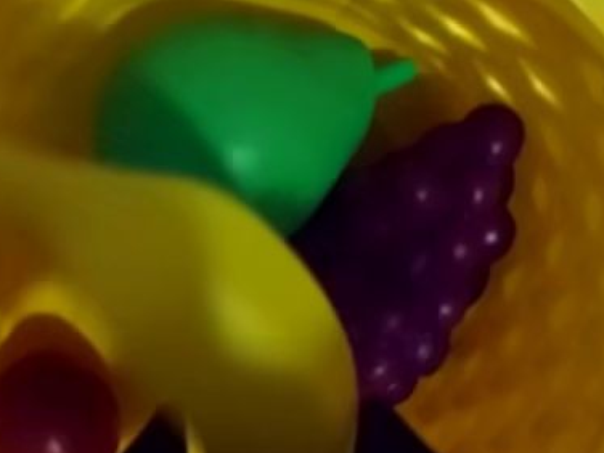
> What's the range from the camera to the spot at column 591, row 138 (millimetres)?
It's roughly 143 mm from the lens.
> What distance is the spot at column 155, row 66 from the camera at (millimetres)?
Around 142 mm.
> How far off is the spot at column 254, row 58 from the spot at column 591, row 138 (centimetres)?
8.6 cm or so.
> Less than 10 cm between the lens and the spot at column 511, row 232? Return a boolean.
False
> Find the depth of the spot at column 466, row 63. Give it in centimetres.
Looks like 16.2 cm.
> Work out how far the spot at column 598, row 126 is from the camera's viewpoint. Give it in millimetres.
138 mm or so.
